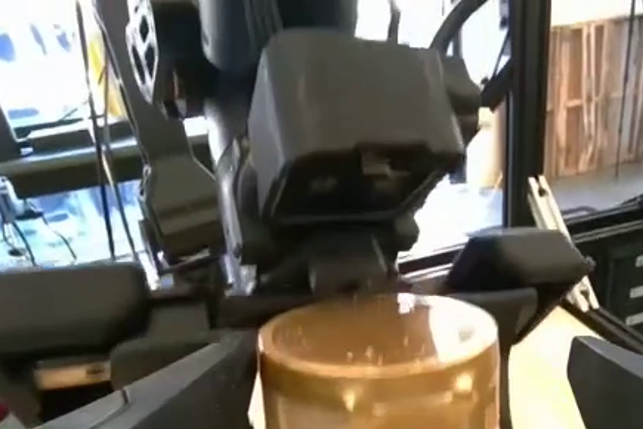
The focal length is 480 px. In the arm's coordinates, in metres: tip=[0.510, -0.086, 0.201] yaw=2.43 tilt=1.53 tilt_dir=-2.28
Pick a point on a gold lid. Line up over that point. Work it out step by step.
Gold lid: pixel (380, 363)
Going straight down, the gripper lands at: (410, 354)
Gap right in the image ~ -0.007 m
Gap up in the image ~ -0.017 m
Image right, in the arm's axes = (cos(yaw), sin(yaw)) = (cos(2.43), sin(2.43)) = (-0.757, 0.653)
Image up, in the arm's axes = (-sin(yaw), cos(yaw)) = (-0.653, -0.757)
Move = gap right * image right + gap up * image up = -0.007 * (-0.757, 0.653) + (-0.017) * (-0.653, -0.757) = (0.016, 0.008) m
Target = tip + move = (0.510, -0.086) + (0.016, 0.008) = (0.526, -0.078) m
Distance to move = sqrt(0.016**2 + 0.008**2) = 0.018 m
Lined up already (within 0.02 m)? 0.018 < 0.02, so yes
